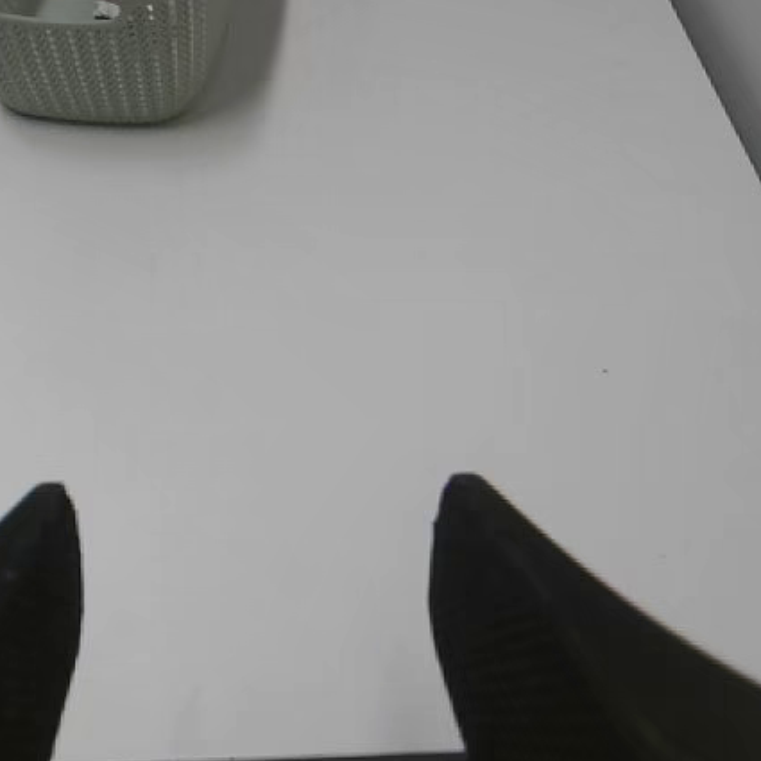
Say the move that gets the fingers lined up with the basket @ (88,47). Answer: 7.9 centimetres to the left and 3.4 centimetres up
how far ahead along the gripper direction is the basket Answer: 37.1 centimetres
